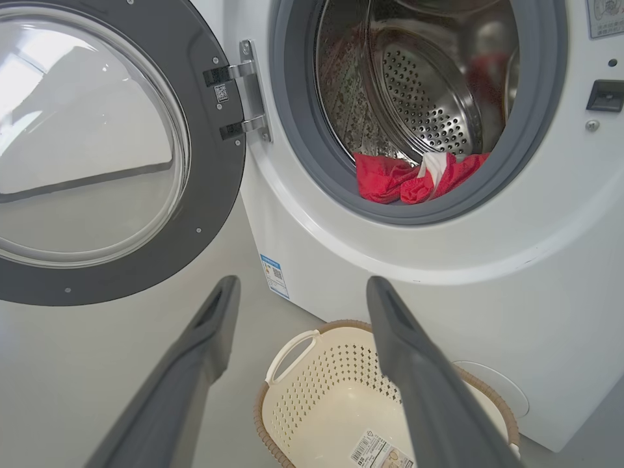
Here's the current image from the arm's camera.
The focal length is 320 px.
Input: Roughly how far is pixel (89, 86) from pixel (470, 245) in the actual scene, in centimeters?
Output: 44.7
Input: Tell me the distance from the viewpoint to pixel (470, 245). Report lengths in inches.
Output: 13.9
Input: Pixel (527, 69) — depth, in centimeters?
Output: 24.2
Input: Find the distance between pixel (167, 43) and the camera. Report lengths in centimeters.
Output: 35.5
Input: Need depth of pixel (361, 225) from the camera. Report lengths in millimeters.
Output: 454
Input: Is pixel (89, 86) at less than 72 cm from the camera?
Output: yes
